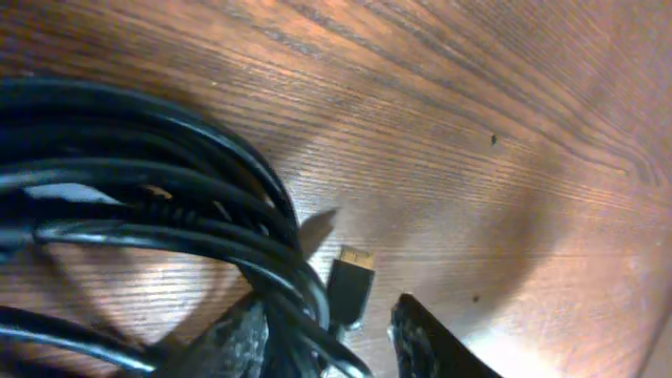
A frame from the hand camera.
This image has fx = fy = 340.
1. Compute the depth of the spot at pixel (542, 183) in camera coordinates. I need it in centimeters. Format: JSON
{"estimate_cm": 21.0}
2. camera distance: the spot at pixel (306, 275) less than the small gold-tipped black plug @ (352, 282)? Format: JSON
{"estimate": true}
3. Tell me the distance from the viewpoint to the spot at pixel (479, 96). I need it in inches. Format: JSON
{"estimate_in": 6.1}
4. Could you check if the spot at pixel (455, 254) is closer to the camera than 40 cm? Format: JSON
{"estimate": true}
